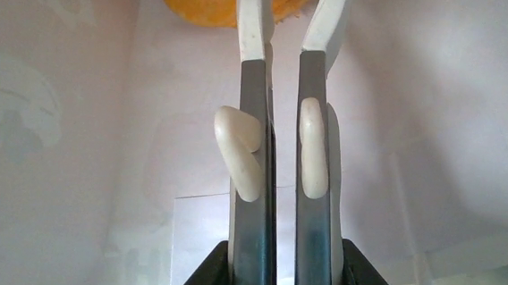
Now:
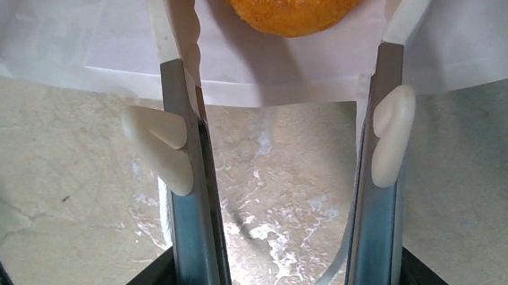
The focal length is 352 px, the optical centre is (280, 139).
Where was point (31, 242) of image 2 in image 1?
out of view
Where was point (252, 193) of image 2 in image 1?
hidden
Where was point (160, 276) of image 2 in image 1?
on the gripper
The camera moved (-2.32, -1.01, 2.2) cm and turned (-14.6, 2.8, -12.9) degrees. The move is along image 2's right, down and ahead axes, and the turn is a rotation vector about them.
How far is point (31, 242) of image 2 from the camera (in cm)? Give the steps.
In image 1: out of view, so can't triangulate
Depth by eye ≈ 20.9 cm
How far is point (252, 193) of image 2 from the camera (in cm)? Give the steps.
In image 1: hidden, so can't triangulate
Depth by eye ≈ 18.6 cm
